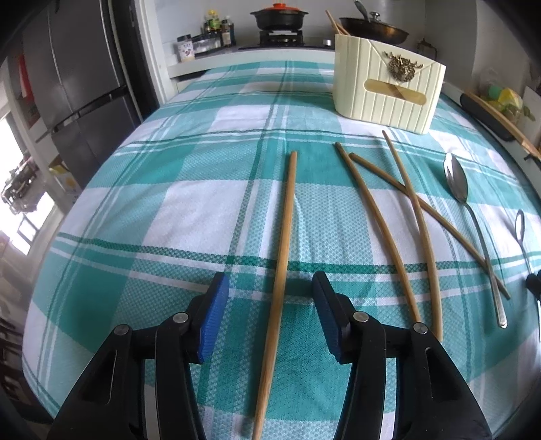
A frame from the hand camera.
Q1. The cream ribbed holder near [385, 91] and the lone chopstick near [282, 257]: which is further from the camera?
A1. The cream ribbed holder.

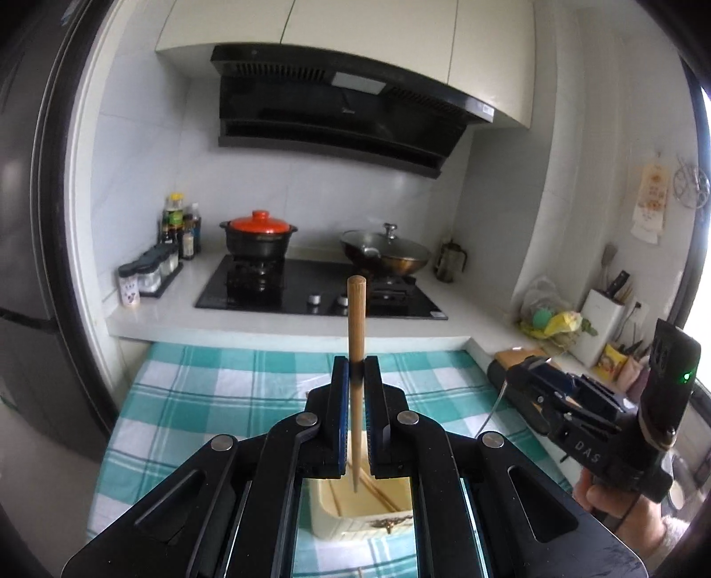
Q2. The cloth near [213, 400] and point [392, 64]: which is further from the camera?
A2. Point [392, 64].

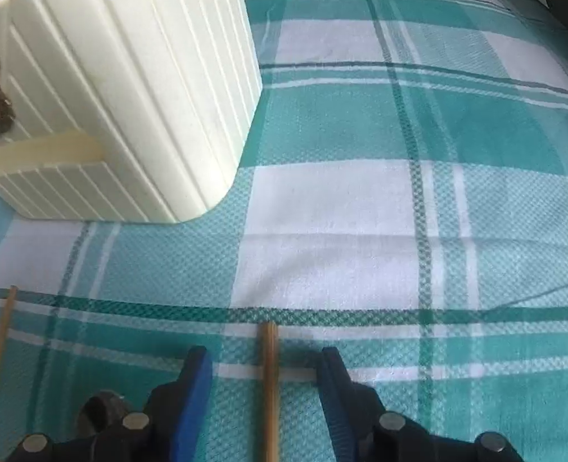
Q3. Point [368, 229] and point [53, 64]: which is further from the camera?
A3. Point [368, 229].

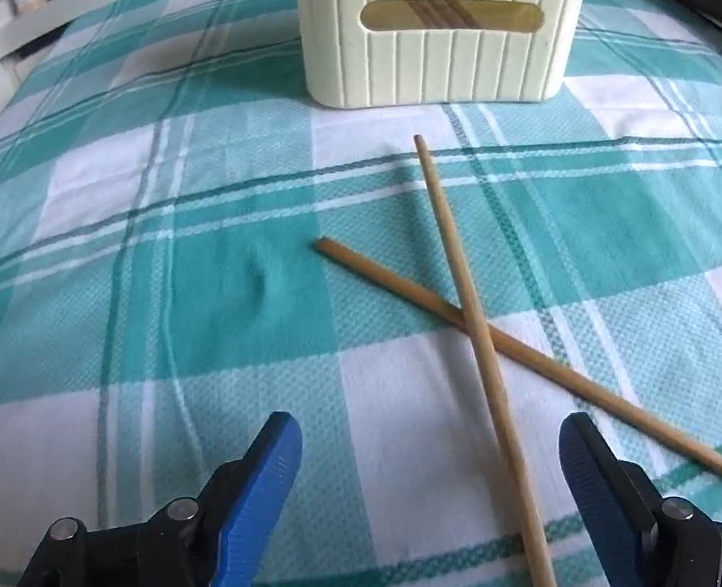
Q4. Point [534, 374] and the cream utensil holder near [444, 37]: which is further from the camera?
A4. The cream utensil holder near [444, 37].

